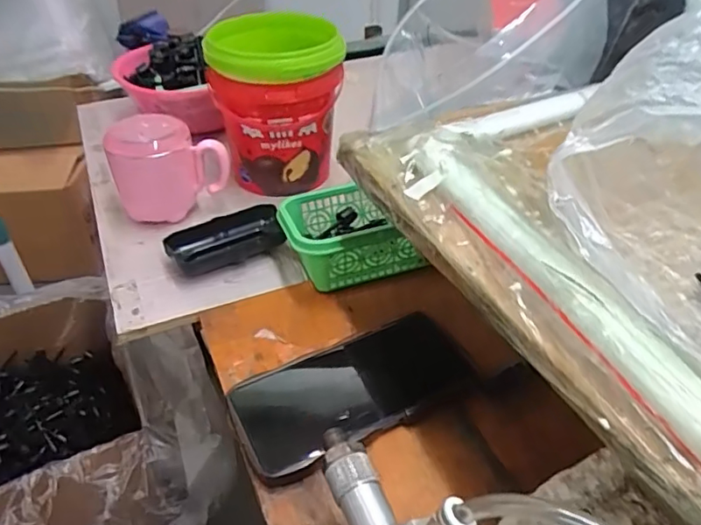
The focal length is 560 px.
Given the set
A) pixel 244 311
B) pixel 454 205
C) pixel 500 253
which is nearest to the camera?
pixel 500 253

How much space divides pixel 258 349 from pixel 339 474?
17.5 centimetres

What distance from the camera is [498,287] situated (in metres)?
0.277

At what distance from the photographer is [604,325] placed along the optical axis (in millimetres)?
235

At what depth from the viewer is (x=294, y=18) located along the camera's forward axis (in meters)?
0.584

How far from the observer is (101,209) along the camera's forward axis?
56.7 centimetres

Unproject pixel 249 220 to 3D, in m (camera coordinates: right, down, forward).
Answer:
(-0.098, -0.040, 0.539)

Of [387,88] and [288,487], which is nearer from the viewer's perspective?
[288,487]

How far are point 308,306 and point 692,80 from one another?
1.010ft

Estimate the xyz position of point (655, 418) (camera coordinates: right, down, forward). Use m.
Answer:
(0.112, 0.057, 0.209)

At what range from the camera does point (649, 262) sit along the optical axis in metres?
0.290

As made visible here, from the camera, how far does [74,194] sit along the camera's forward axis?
1.436 m

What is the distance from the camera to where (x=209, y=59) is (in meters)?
0.524

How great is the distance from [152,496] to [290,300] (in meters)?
0.364

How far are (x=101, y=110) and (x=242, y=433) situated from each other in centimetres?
58.6

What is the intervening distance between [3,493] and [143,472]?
0.489ft

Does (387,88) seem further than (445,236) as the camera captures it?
Yes

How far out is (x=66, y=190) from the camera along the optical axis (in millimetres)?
1427

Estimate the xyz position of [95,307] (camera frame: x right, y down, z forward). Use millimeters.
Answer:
(-408, 72, 883)

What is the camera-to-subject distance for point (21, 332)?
2.818 ft

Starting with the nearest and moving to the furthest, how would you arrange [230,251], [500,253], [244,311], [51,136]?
[500,253] → [244,311] → [230,251] → [51,136]

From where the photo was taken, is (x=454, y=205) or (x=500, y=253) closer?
(x=500, y=253)

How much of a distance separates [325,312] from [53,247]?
1374mm
